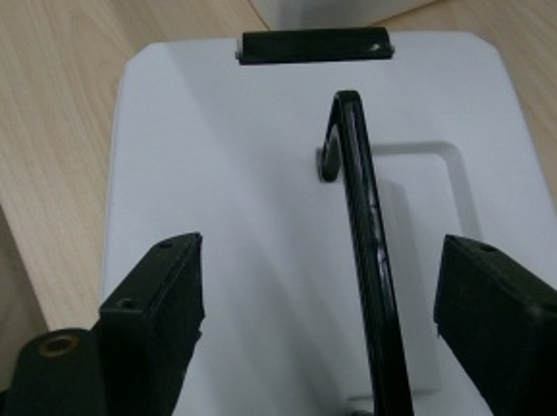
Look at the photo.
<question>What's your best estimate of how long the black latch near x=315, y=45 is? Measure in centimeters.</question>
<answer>6.8 centimeters end to end.</answer>
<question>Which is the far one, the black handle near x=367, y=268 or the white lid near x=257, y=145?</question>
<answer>Farther: the white lid</answer>
